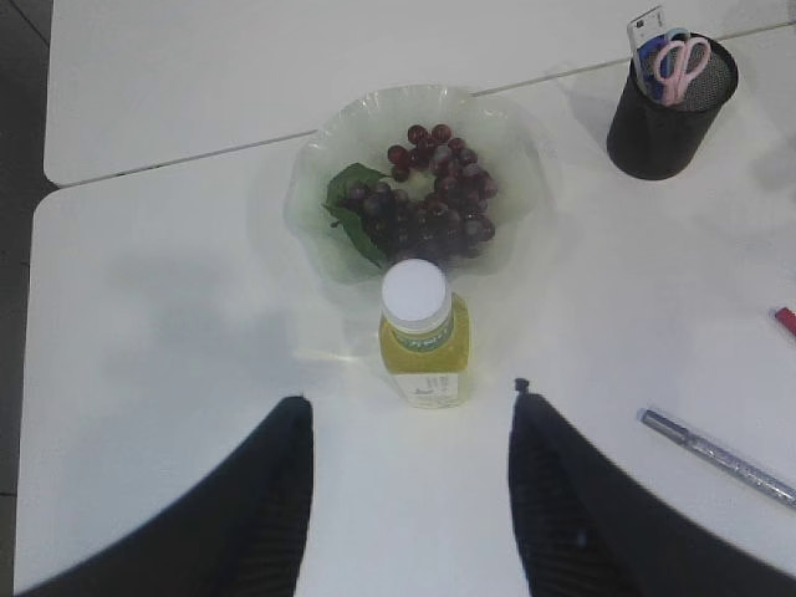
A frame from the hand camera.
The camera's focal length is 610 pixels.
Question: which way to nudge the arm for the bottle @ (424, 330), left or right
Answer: For the bottle @ (424, 330), it's right.

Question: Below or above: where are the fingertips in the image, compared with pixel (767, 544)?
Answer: The fingertips appear above pixel (767, 544) in the image.

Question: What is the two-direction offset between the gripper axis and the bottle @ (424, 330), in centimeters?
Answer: It's 1.1 cm right and 8.0 cm down.

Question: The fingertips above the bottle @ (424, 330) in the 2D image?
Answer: No.

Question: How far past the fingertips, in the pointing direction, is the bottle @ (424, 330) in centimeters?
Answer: Still 21.5 cm.

